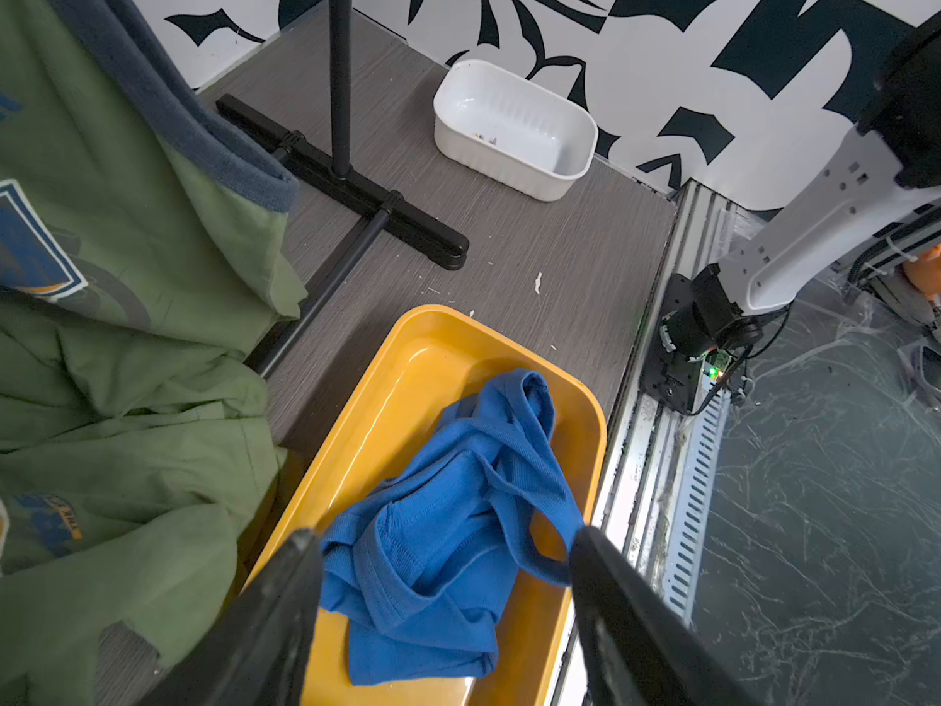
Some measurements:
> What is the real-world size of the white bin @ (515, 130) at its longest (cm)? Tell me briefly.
Somewhere around 25.9 centimetres.
